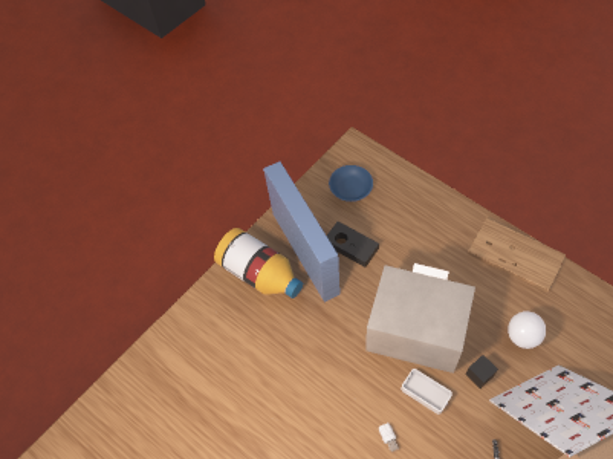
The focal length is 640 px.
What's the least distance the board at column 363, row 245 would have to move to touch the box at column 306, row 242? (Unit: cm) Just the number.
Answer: 2
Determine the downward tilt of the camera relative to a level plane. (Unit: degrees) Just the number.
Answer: 59
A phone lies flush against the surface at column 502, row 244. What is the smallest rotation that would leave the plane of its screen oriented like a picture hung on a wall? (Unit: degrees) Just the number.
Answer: 89
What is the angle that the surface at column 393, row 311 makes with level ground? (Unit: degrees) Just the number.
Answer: 0
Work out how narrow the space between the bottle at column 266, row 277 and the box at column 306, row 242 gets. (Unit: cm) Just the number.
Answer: 2
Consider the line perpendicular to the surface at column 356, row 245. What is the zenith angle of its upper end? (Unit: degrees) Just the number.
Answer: 2
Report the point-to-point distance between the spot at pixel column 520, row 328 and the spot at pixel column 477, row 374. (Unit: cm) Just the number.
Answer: 10
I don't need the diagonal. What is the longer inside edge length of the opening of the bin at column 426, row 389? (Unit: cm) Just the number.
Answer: 7
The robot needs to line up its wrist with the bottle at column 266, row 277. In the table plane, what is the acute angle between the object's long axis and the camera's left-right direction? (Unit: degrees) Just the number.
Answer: 37
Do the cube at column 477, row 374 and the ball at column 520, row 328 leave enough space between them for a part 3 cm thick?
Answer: Yes.
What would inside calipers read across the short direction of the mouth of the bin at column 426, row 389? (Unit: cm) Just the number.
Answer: 3
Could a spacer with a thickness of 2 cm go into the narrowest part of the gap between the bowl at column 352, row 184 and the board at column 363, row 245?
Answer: Yes.
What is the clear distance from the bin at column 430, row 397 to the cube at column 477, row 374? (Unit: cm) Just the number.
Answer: 4
